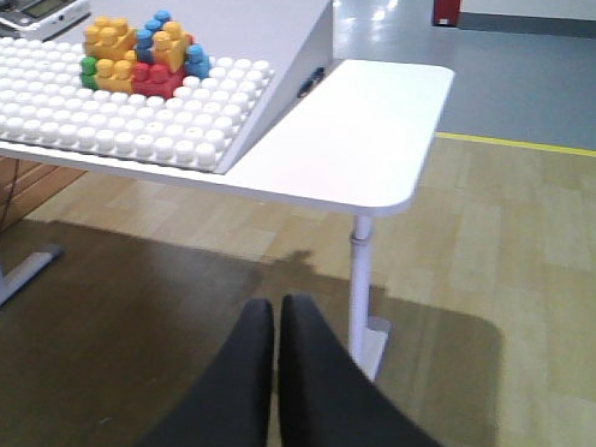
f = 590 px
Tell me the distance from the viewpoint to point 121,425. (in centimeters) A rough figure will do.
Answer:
124
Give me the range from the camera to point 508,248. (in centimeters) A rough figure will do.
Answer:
180
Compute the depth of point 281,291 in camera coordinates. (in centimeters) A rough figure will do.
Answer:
162
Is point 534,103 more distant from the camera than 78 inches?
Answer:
yes
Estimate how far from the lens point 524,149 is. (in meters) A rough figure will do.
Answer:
2.36
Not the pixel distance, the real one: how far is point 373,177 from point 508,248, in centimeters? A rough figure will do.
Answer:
116
